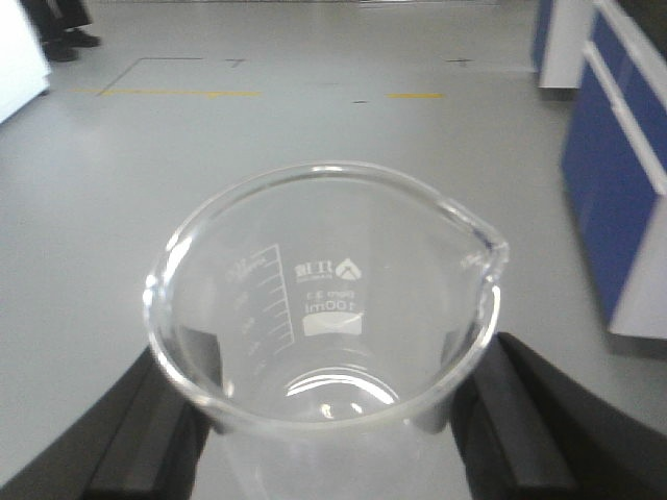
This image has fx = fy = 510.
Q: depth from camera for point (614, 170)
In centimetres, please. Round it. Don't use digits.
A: one hundred thirty-seven centimetres
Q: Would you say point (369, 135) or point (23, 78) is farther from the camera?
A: point (23, 78)
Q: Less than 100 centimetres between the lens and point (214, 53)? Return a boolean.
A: false
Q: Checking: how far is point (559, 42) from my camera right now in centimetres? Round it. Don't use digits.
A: two hundred twenty-five centimetres
